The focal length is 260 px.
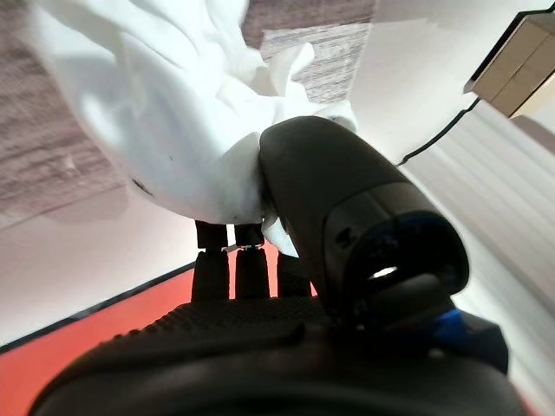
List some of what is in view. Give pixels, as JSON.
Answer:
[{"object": "white garment", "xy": [146, 120]}]

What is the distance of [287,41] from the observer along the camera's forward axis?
3.238 feet
